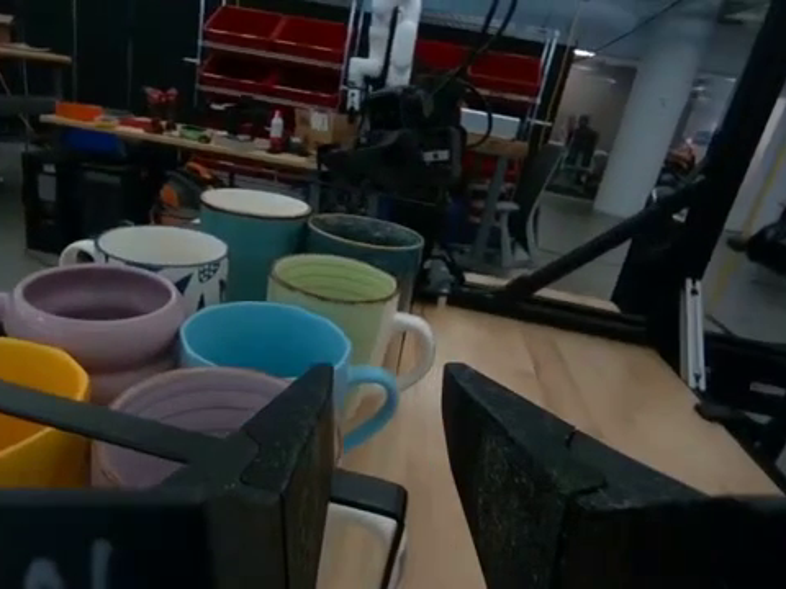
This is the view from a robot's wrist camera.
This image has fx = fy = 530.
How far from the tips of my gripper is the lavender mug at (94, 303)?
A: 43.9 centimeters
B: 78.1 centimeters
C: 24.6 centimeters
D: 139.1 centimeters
C
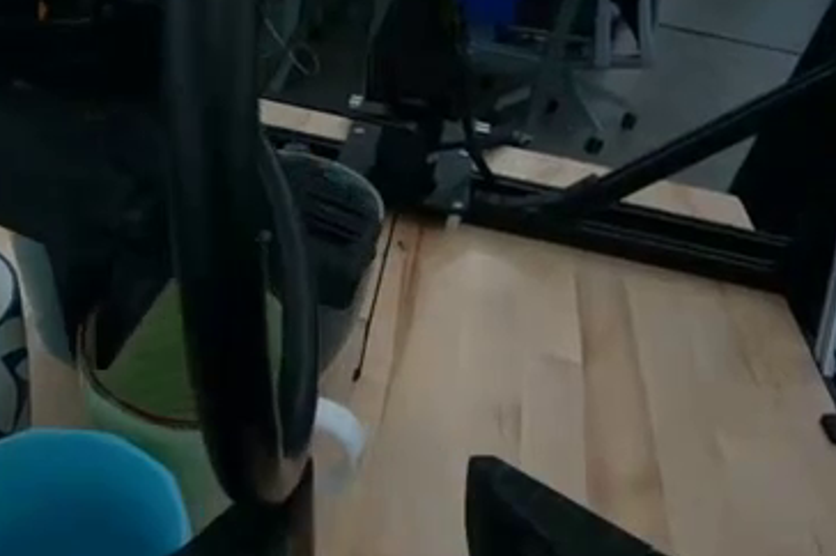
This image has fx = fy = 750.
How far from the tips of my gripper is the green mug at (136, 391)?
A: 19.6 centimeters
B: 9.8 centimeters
A
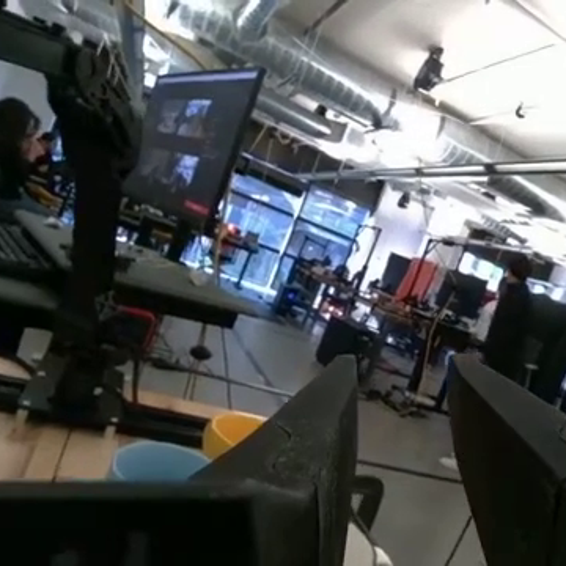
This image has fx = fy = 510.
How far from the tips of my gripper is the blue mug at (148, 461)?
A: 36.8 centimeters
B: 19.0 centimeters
A
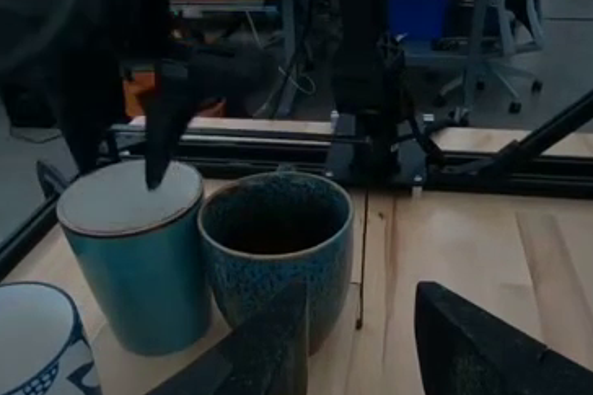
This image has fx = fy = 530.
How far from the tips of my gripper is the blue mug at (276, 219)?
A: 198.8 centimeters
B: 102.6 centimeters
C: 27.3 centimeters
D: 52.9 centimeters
C
